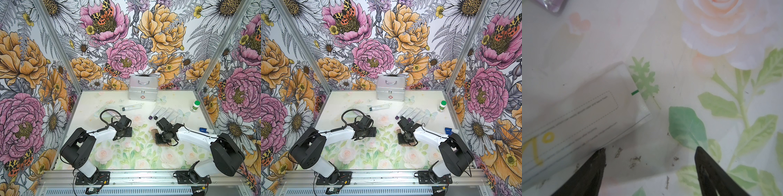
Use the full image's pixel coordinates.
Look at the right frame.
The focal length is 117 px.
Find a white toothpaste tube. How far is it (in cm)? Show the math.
Location: (569, 117)
Edges: (546, 114), (576, 161)
Apparent size = sqrt((576 - 546)^2 + (161 - 114)^2) = 56 px
Actual size ≈ 4.1 cm
Distance = focal length * actual size / apparent size = 117 * 4.1 / 56 = 8.6 cm
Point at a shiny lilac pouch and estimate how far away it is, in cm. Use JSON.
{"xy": [548, 0], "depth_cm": 8.6}
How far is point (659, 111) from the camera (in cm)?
10.1
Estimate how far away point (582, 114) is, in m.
0.093
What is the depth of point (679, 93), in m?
0.104
